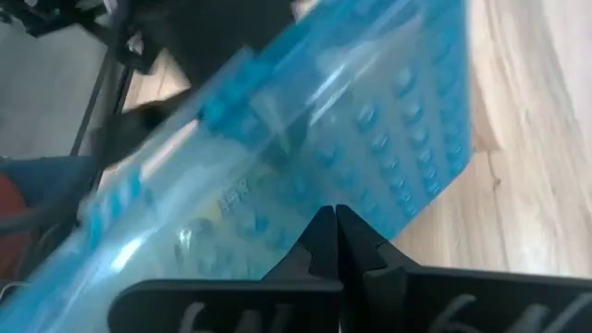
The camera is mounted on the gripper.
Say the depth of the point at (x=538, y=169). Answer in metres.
About 0.193 m from the camera.
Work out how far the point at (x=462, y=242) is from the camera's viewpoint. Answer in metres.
0.196 m or so.
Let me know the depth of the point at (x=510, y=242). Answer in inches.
About 7.3 in.
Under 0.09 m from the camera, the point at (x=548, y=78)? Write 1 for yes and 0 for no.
0
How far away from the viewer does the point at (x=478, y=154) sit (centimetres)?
Estimated at 21.0 cm.
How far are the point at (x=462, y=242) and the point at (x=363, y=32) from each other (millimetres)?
About 157 mm apart.
